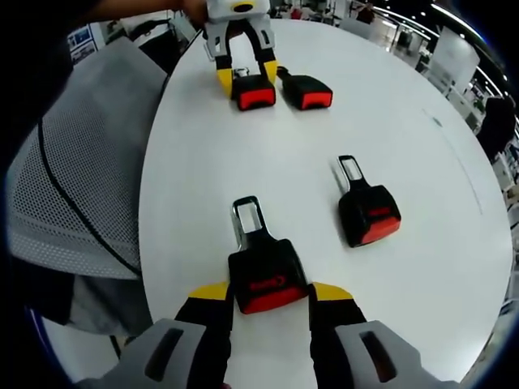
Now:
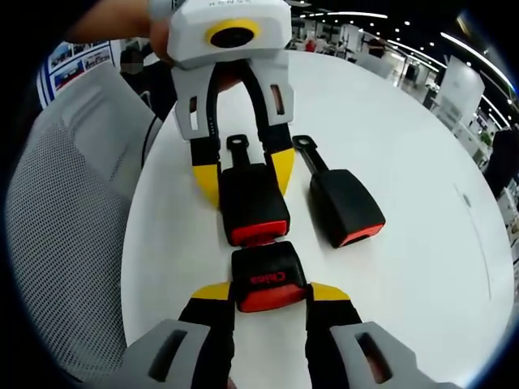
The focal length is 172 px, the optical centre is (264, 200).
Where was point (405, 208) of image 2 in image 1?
[363, 104]
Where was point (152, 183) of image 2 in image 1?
[171, 103]
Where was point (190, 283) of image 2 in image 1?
[202, 138]
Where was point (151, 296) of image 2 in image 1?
[170, 156]
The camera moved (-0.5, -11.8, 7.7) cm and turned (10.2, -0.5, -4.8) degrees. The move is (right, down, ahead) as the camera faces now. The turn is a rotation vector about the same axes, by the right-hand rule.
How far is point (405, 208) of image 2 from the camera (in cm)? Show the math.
In image 1: (363, 104)
Lens distortion: too large to triangulate
Estimated depth ≈ 17.3 cm
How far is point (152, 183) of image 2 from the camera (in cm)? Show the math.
In image 1: (171, 103)
Lens distortion: too large to triangulate
Estimated depth ≈ 18.7 cm
